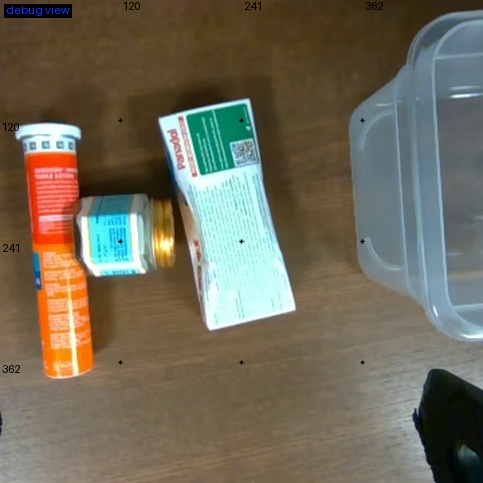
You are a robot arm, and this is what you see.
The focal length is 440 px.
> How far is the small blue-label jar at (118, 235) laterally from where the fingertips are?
Left 4.8 centimeters
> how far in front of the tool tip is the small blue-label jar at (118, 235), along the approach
About 13.2 centimeters
